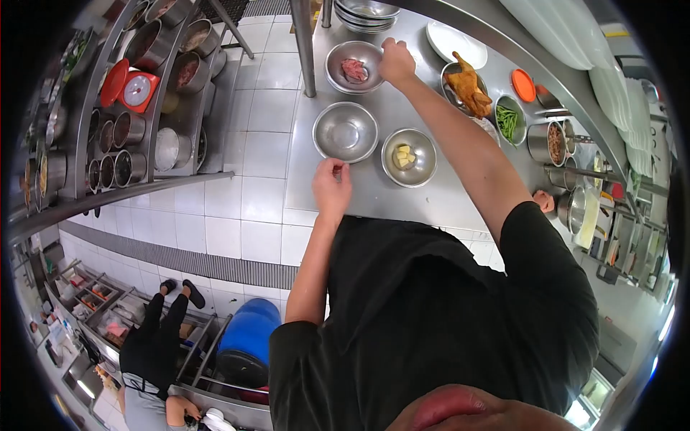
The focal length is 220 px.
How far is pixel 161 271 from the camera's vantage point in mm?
1464

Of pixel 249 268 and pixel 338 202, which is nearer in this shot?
pixel 338 202

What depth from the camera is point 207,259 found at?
1.49m

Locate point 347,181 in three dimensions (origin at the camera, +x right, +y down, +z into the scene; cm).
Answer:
(0.3, -9.0, 47.3)

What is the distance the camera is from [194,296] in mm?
1509

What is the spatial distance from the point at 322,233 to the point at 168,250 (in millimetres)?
1781

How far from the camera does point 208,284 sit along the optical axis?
152.6 centimetres

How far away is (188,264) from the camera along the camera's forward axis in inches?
57.94

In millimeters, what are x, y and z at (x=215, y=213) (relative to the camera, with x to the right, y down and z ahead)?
(-954, -65, 1410)

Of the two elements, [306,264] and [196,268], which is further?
[196,268]

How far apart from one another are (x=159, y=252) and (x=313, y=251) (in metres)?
1.85

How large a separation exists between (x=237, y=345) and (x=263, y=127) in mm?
1375

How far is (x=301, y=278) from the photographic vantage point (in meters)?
0.46

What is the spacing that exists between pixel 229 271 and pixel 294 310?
55.11 inches

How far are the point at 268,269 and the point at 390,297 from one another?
1526mm

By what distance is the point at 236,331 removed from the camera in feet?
3.80

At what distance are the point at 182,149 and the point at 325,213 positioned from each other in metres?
0.79

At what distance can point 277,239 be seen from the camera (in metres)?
1.51

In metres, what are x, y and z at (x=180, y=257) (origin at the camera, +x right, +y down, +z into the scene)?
(-1.387, 0.287, 1.460)

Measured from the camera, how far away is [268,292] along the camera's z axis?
1597 millimetres
